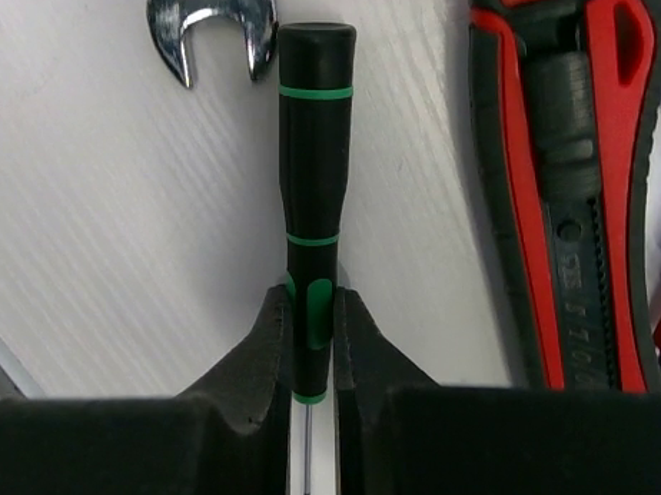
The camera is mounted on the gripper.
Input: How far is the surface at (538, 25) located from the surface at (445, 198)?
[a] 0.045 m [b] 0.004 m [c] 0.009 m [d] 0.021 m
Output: a
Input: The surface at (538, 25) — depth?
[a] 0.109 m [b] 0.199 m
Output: a
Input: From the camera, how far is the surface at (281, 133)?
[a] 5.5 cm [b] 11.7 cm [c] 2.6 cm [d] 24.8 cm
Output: b
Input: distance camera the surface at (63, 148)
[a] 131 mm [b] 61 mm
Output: a
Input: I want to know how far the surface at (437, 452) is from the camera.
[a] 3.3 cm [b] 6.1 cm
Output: a
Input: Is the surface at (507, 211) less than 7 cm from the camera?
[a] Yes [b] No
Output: b
